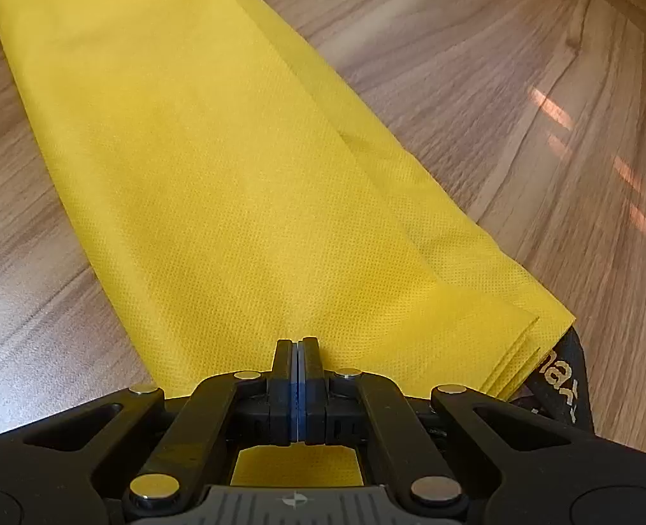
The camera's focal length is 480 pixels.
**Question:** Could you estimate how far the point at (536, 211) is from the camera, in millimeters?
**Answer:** 235 mm.

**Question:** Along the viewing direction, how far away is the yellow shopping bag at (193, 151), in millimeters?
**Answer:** 165 mm.

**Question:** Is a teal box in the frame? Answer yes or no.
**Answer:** No.

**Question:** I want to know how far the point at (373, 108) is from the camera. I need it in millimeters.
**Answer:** 233 mm.

